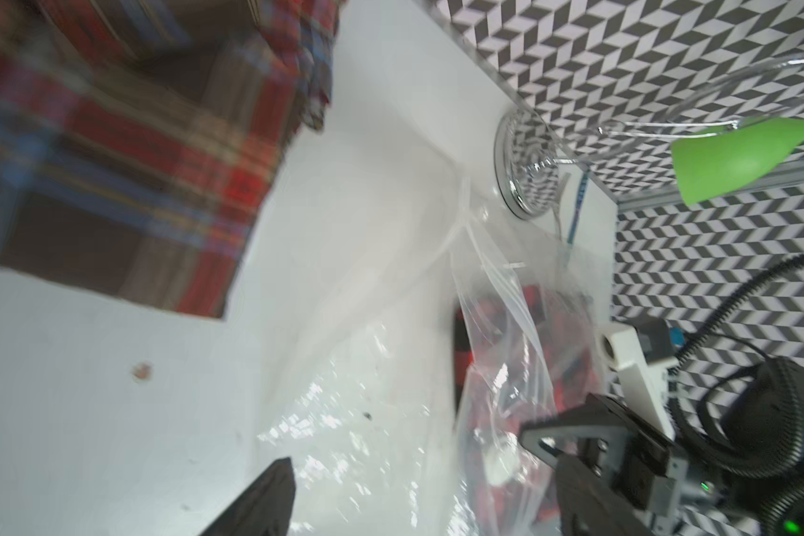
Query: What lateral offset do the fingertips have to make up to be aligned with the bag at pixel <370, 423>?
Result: left: 1.9 centimeters
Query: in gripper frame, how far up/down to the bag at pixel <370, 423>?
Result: down: 19.0 centimeters
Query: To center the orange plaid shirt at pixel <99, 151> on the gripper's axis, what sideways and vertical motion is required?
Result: left: 16.8 centimeters; up: 6.2 centimeters
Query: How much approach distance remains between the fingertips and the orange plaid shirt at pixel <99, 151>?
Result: 13.0 centimeters
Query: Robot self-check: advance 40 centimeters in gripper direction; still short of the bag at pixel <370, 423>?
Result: no
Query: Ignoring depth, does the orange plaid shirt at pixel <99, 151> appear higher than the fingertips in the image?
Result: yes
